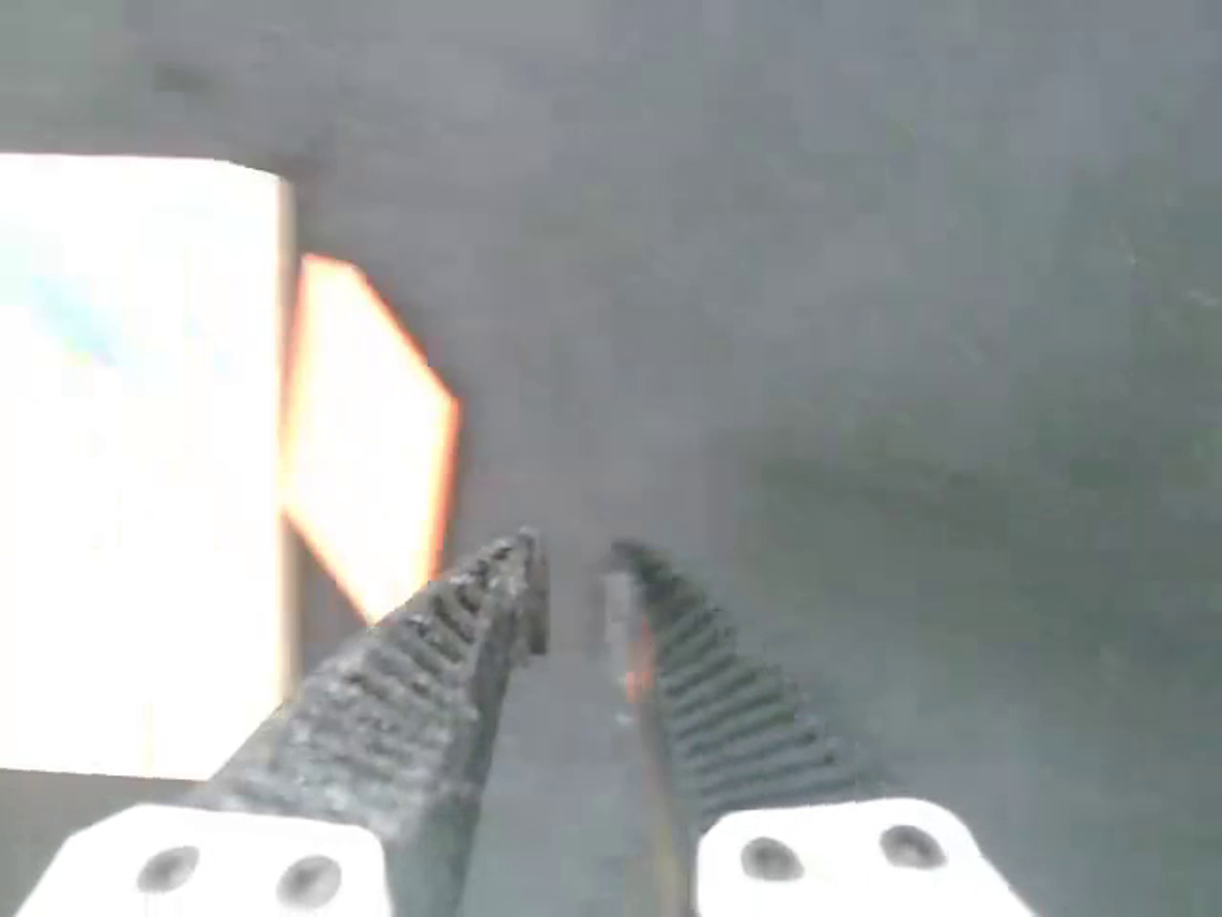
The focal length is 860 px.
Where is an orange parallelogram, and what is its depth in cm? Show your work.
Pixel: (365, 461)
Endpoints: (354, 609), (382, 302)
Apparent size = √((382 - 354)² + (609 - 302)²) = 308 px
True size ≈ 6.4 cm
Depth = focal length × true size / apparent size = 860 × 6.4 / 308 = 17.9 cm
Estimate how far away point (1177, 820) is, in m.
0.175
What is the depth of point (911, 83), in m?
0.173
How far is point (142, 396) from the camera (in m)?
0.178
